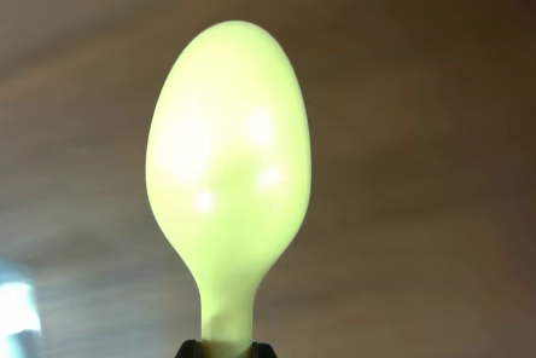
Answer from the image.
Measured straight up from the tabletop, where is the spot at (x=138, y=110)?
Roughly 0.0 in
